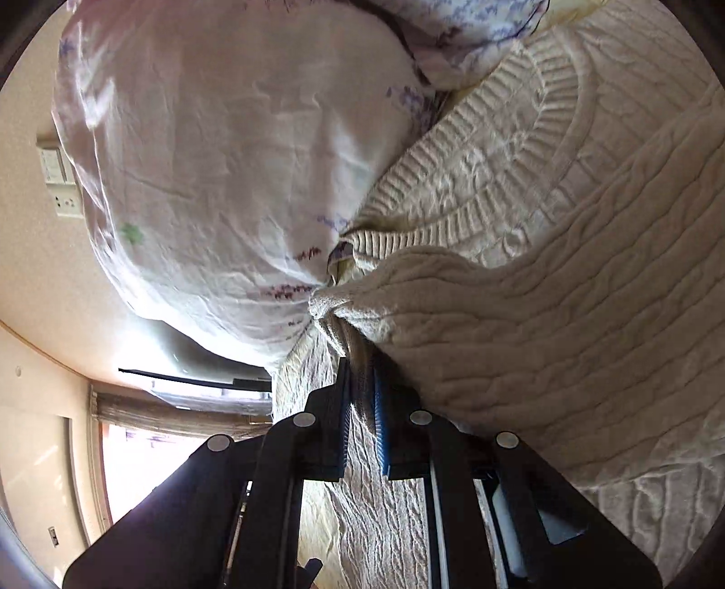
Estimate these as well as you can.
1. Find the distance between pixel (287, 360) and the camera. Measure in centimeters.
46.4 cm
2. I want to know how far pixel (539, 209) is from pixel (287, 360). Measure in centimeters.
44.3 cm
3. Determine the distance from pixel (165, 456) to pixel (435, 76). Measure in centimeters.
406.2 cm
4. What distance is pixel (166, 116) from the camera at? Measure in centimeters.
11.7 cm
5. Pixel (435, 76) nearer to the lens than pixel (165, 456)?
yes
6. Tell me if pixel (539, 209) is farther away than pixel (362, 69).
no
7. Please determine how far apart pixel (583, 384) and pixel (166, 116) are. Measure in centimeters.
24.5 cm
